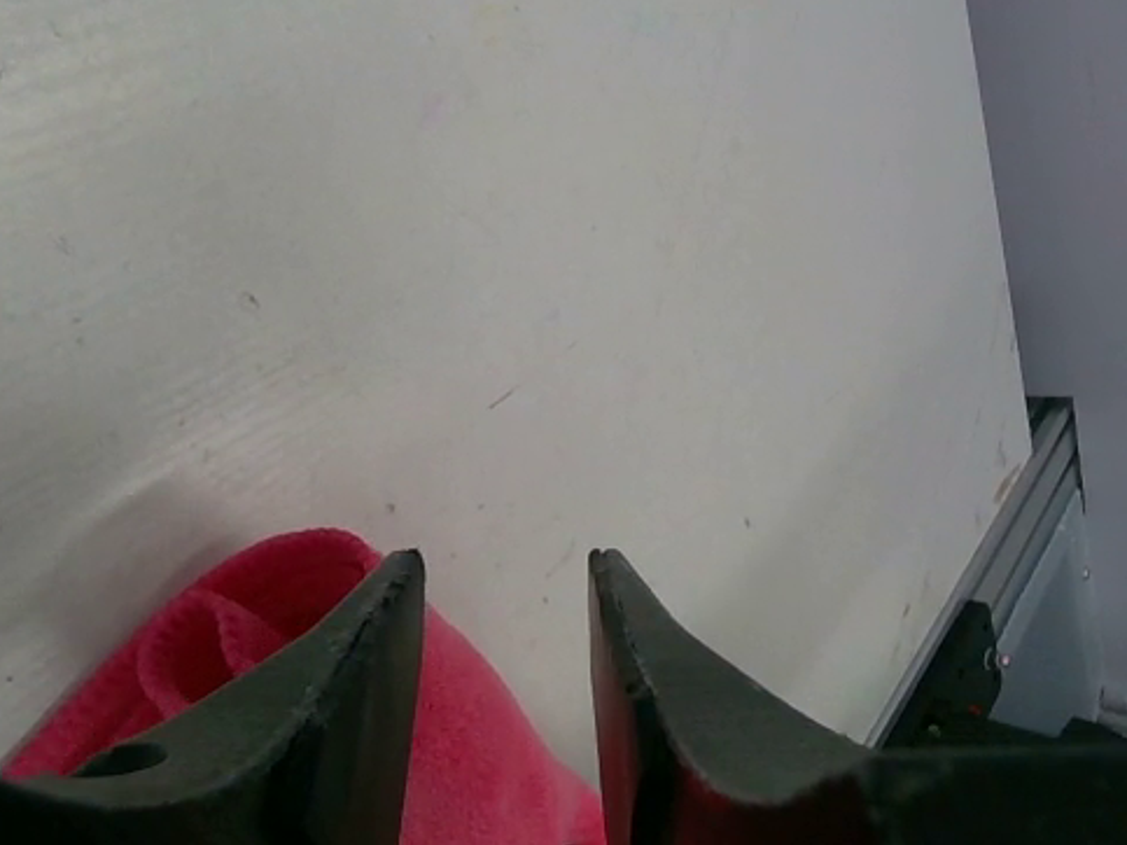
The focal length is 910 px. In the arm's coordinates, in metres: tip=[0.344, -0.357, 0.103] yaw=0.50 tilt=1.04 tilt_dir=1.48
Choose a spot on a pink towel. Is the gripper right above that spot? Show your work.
Pink towel: pixel (493, 808)
Where the gripper would land: (251, 498)
Error right in the image: about 0.037 m
Error up in the image: about -0.072 m
Image right, in the arm's axes = (cos(yaw), sin(yaw)) = (cos(0.50), sin(0.50)) = (0.878, 0.479)
Image up, in the arm's axes = (-sin(yaw), cos(yaw)) = (-0.479, 0.878)
Move = error right * image right + error up * image up = 0.037 * (0.878, 0.479) + (-0.072) * (-0.479, 0.878) = (0.067, -0.045) m
New position = tip + move = (0.344, -0.357) + (0.067, -0.045) = (0.411, -0.402) m
Length of the move = sqrt(0.067^2 + (-0.045)^2) = 0.081 m
Lined up (within 0.02 m)? 0.081 >= 0.02, so no
